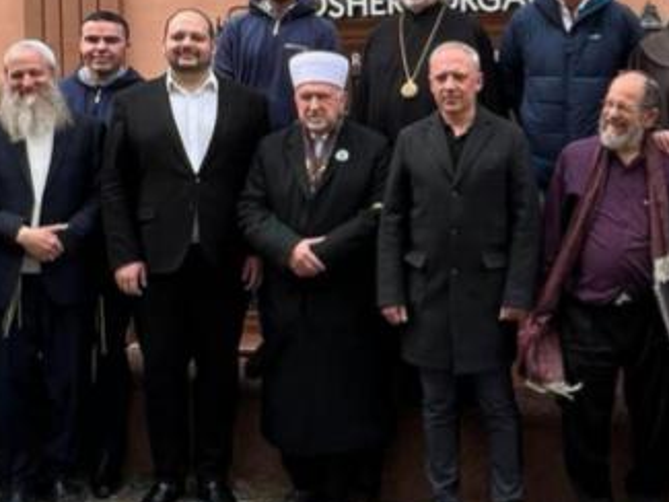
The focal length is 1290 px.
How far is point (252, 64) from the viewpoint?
5899 mm

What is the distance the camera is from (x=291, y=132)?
5024 millimetres

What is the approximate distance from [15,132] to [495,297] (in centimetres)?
199

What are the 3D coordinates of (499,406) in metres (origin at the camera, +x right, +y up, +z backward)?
(0.62, -0.57, -4.73)

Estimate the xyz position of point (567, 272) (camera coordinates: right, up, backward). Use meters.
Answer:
(0.82, -0.08, -4.46)

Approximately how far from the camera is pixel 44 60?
17.3 feet

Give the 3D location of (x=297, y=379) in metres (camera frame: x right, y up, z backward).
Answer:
(-0.12, -0.48, -4.98)

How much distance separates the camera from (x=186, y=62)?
5.14 m

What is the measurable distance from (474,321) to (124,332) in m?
1.58

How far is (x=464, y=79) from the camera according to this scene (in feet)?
15.1

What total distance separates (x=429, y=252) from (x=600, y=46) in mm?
1196

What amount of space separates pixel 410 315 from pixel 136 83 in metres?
1.65

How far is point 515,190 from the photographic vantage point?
4593mm

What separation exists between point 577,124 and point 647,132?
0.74m

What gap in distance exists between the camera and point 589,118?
512 cm

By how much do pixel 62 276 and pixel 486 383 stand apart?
5.59 ft

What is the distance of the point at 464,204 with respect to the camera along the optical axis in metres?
4.59

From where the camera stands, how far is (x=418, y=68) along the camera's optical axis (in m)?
5.43
